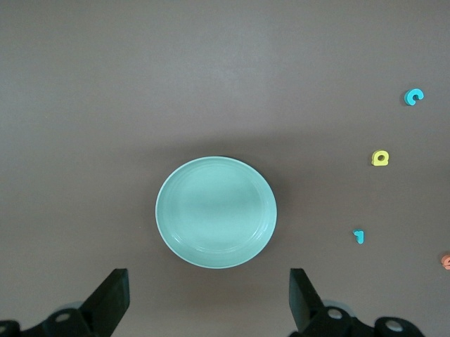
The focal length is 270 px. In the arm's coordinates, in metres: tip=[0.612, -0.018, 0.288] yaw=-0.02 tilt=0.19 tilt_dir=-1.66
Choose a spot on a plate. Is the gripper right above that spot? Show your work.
Plate: pixel (216, 210)
Going straight down, the gripper lands at: (222, 162)
Offset right in the image ≈ -0.013 m
Offset up in the image ≈ -0.086 m
Image right, in the arm's axes = (cos(yaw), sin(yaw)) = (cos(-0.02), sin(-0.02)) = (1.000, -0.020)
Image up, in the arm's axes = (-sin(yaw), cos(yaw)) = (0.020, 1.000)
Move = offset right · image right + offset up · image up = -0.013 · (1.000, -0.020) + (-0.086) · (0.020, 1.000) = (-0.015, -0.086) m
New position = tip + move = (0.612, -0.018) + (-0.015, -0.086) = (0.597, -0.104) m
Distance to move = √((-0.015)² + (-0.086)²) = 0.087 m
Lined up (within 0.02 m)? 0.087 ≥ 0.02, so no
